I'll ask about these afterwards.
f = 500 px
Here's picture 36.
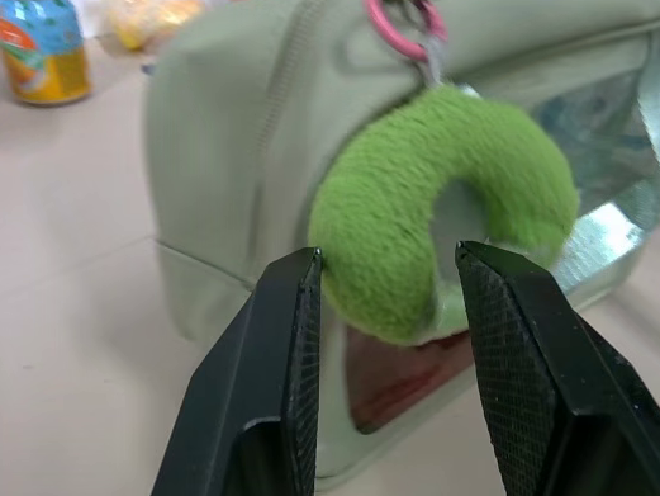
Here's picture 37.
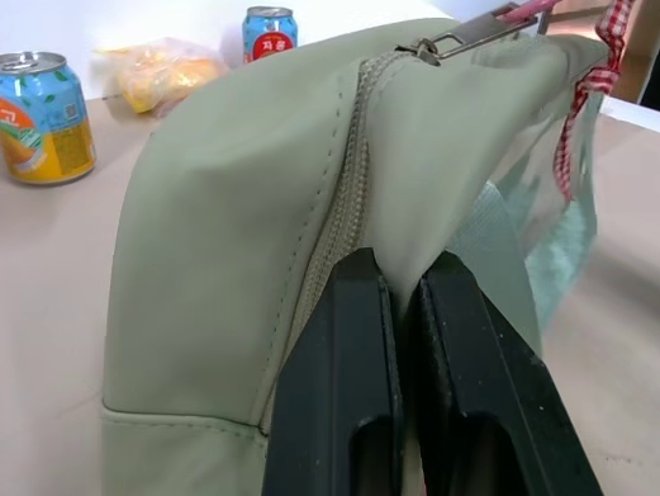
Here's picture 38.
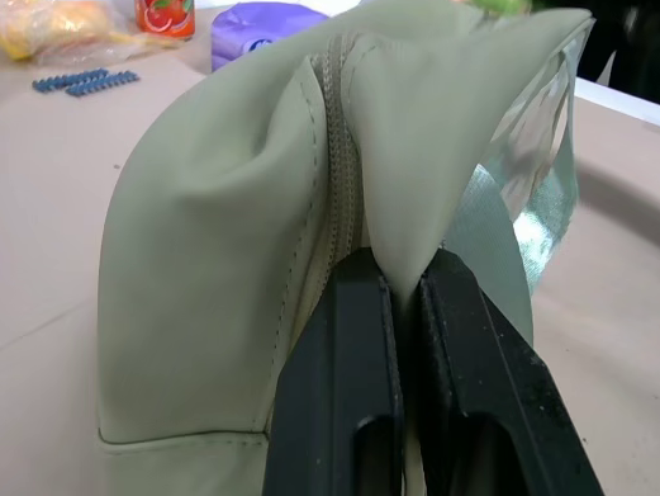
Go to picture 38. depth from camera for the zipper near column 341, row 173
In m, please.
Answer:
about 0.095 m
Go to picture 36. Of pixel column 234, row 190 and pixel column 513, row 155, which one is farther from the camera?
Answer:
pixel column 234, row 190
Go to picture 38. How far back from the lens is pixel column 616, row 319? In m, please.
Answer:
about 0.289 m
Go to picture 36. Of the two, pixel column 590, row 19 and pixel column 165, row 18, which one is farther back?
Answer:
pixel column 165, row 18
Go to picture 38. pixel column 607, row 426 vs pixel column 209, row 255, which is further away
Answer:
pixel column 607, row 426
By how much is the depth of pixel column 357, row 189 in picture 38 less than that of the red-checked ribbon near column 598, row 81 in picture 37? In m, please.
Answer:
0.035 m
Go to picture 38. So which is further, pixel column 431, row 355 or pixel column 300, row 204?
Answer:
pixel column 300, row 204
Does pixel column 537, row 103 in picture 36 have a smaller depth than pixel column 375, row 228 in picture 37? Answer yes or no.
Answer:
no
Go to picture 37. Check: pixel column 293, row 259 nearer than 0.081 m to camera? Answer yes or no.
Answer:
no
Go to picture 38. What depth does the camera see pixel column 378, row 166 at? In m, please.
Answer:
about 0.084 m
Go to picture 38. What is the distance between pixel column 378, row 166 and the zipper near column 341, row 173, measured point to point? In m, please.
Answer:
about 0.012 m
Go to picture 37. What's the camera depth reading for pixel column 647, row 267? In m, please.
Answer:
about 0.350 m
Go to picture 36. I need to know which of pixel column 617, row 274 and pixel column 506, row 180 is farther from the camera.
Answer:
pixel column 617, row 274
